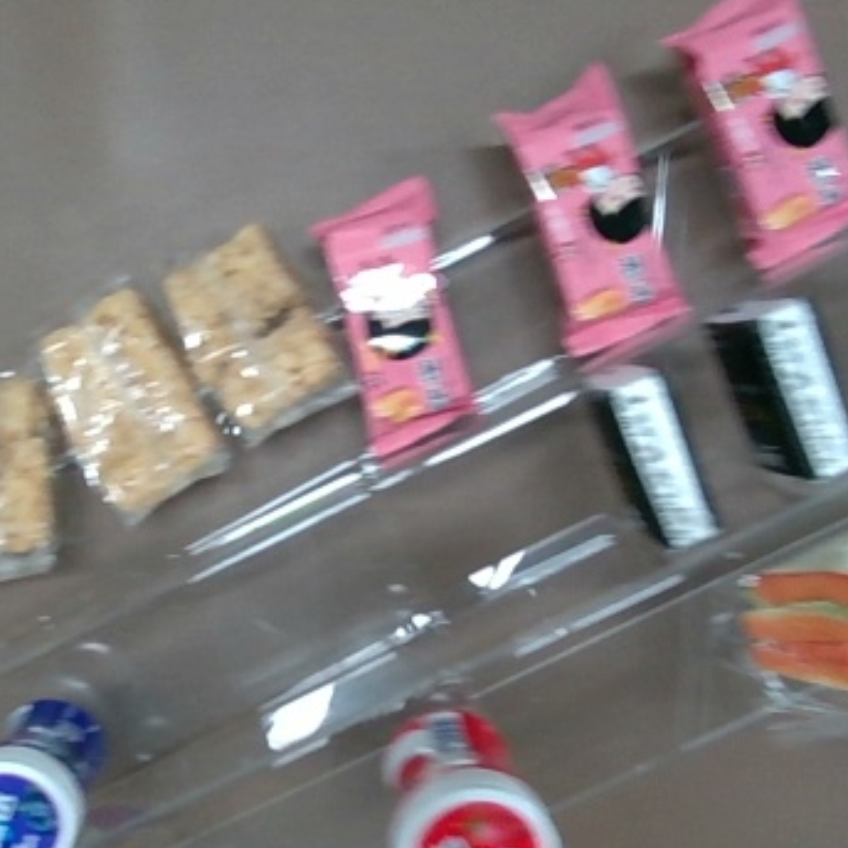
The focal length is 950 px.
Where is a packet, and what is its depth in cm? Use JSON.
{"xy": [575, 149], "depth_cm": 43.9}
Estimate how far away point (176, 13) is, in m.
0.49
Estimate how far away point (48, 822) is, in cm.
39.3
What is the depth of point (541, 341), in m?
0.52
